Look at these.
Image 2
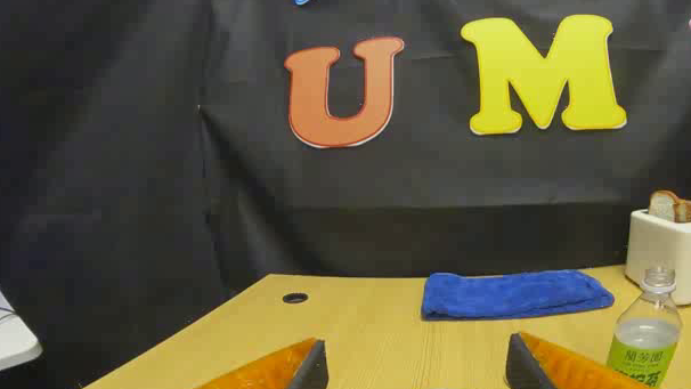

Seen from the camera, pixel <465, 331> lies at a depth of 49cm.
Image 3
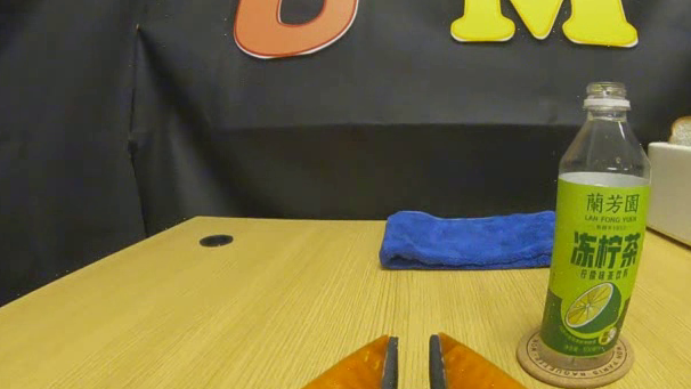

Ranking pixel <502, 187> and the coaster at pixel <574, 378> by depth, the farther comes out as pixel <502, 187>.
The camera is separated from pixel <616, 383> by 15cm.
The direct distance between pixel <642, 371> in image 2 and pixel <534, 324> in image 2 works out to 32cm.
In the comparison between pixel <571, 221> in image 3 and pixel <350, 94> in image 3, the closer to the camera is pixel <571, 221> in image 3.
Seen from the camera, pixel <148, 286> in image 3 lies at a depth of 36cm.
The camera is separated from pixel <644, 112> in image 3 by 43cm.
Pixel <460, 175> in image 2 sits 71cm from the camera.
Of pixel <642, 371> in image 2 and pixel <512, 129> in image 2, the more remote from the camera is pixel <512, 129> in image 2.
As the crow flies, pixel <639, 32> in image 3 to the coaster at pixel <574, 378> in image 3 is 62cm.
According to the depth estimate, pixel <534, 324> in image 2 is 47cm from the camera.
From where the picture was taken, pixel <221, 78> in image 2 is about 91cm away.
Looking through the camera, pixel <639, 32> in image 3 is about 40cm away.
